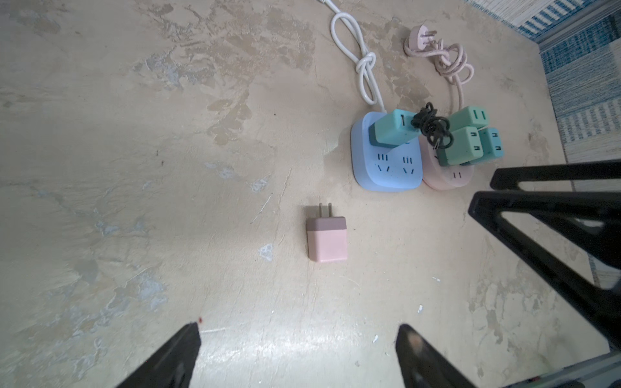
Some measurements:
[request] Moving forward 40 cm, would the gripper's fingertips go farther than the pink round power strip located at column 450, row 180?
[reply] Yes.
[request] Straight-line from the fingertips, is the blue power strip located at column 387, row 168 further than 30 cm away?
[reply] No.
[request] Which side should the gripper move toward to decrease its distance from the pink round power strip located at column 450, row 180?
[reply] Right.
